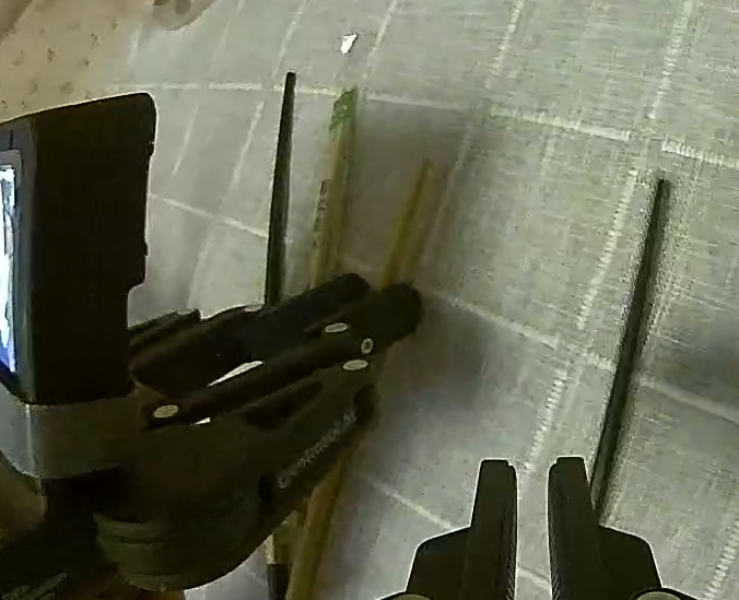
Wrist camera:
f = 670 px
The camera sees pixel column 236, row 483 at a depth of 13.8 centimetres.
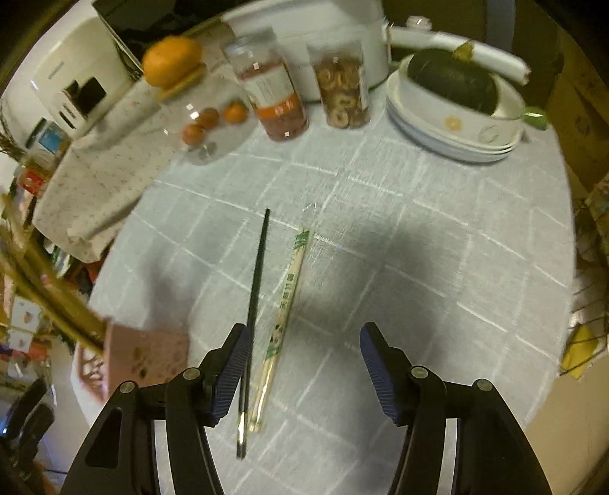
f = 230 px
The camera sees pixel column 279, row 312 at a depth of 19.8 centimetres.
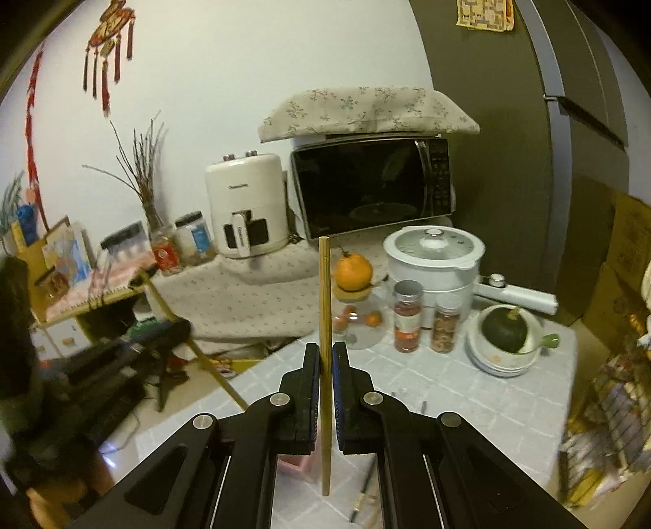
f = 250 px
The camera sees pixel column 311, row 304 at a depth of 77.5 centimetres.
